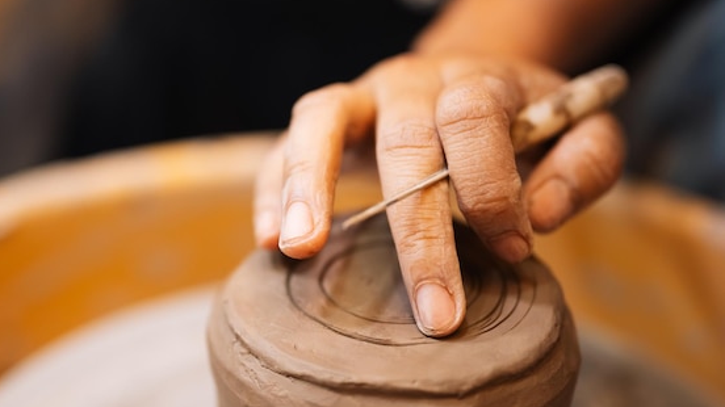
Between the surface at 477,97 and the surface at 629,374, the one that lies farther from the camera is the surface at 629,374.
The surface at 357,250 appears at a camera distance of 14.2 in.
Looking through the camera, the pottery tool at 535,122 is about 14.4 in away.
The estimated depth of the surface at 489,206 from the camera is 13.1 in.
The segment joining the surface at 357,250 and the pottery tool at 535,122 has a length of 2.5 in.
